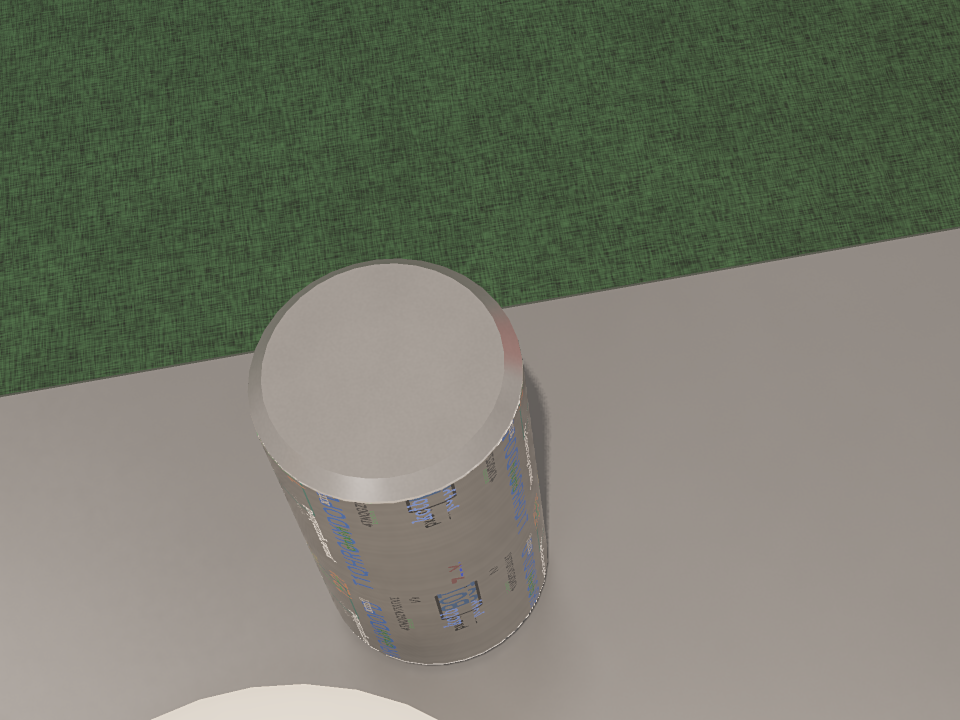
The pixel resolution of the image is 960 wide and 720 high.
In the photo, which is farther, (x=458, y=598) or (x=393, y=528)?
(x=458, y=598)

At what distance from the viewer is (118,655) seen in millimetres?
491

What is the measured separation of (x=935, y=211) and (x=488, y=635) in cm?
94.5

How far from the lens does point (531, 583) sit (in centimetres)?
46.8

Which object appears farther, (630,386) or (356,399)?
(630,386)

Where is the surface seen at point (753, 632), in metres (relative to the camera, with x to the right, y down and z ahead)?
(0.079, 0.079, 0.478)

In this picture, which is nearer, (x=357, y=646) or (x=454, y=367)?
(x=454, y=367)

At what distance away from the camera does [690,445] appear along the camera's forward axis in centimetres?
50.8

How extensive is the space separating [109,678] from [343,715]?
0.076 m

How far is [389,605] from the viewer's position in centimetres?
43.7

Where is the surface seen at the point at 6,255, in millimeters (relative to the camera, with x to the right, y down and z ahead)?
(-394, -87, 1377)

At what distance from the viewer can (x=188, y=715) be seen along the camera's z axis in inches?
18.32

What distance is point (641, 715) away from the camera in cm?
46.9

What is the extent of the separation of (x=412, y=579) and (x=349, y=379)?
0.061m

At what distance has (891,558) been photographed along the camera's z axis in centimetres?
48.5

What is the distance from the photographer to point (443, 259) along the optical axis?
1.338 m

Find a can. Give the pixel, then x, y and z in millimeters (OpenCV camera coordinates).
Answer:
[406, 455], at (-17, 22, 379)

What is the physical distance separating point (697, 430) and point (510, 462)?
0.127 meters
